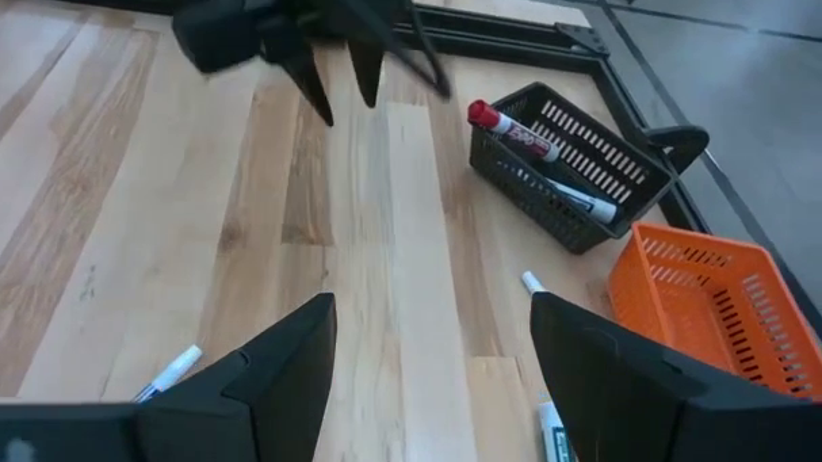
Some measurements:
(1) how far to the black lattice bin @ (604, 167) from the fingertips
Solution: about 0.368 metres
(2) how far to the orange lattice bin @ (702, 297) from the fingertips
Solution: about 0.360 metres
